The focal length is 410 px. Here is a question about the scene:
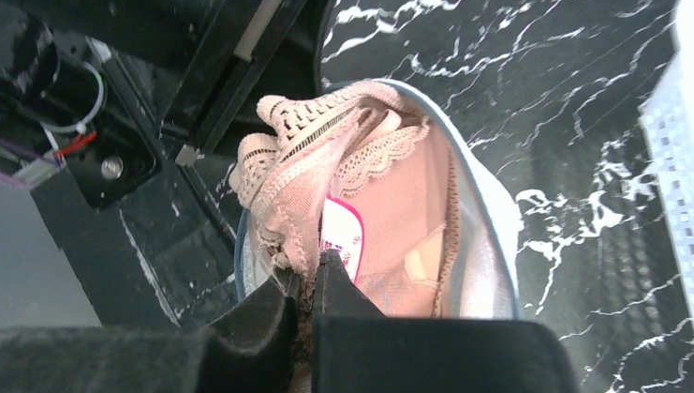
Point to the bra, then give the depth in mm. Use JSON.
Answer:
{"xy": [385, 182], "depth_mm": 167}

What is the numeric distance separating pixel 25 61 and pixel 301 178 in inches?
9.90

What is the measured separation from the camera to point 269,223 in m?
0.12

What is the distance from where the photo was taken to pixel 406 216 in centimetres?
17.4

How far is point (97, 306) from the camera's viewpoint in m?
0.32

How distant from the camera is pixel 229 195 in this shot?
33.0 centimetres

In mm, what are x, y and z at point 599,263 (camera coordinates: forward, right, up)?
(295, 182, -48)

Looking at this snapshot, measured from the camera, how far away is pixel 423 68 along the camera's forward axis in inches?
13.41

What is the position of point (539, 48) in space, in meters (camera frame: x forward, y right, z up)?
(0.336, 0.156, 0.120)

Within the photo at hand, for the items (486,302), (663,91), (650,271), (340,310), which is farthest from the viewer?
(650,271)

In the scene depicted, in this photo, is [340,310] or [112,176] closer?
[340,310]

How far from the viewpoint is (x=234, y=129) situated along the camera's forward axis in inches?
7.15

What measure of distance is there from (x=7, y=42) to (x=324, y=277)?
0.898 feet

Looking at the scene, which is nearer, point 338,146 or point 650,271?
point 338,146

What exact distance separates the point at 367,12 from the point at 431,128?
0.739ft

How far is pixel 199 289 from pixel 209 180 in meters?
0.09

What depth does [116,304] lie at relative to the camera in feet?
1.04

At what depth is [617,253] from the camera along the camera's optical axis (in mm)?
296
